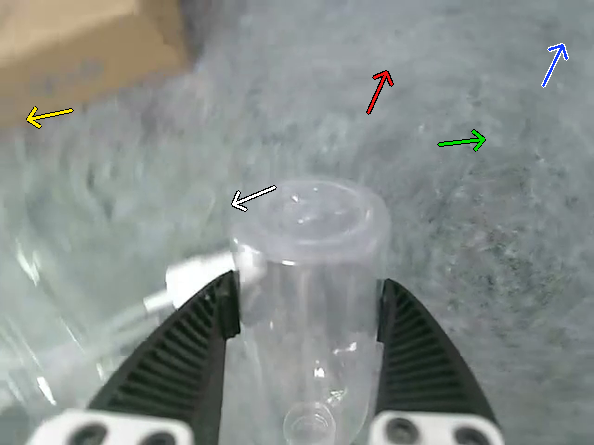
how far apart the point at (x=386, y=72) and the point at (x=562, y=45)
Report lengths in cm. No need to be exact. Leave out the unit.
9
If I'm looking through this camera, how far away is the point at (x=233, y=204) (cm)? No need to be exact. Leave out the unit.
21
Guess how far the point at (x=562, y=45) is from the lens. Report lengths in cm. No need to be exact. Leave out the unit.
20
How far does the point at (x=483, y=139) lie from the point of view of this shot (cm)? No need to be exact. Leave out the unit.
20
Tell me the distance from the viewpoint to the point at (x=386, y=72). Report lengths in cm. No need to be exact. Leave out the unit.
21
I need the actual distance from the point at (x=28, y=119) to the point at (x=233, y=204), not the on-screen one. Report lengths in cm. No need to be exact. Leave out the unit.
12
